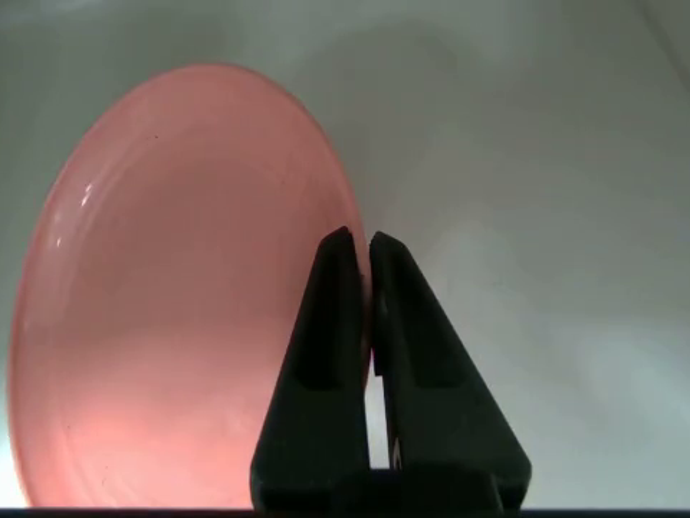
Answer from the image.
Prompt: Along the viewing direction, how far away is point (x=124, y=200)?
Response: Approximately 19.0 centimeters.

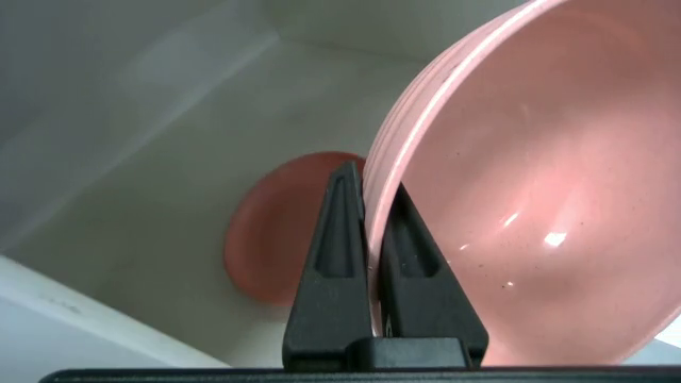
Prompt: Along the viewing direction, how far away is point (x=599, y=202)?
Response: Approximately 14.2 centimeters.

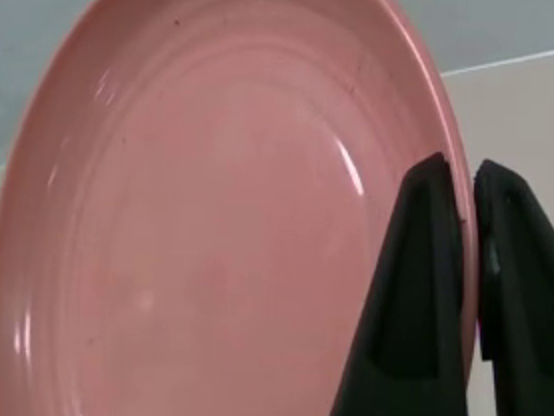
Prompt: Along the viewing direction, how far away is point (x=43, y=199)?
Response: Approximately 20.8 centimeters.

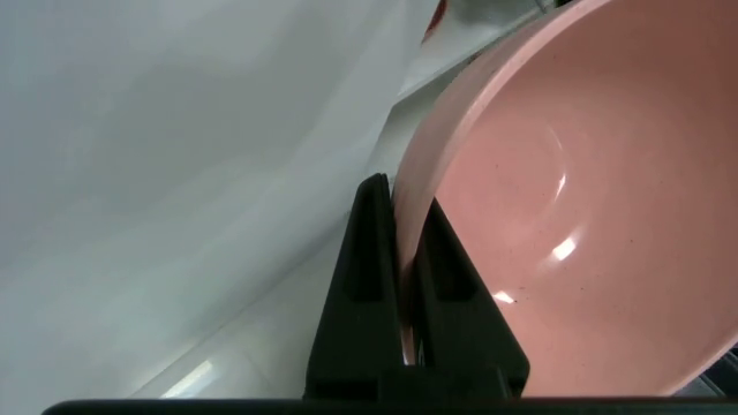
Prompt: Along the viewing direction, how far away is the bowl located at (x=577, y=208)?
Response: Approximately 15.7 centimeters.

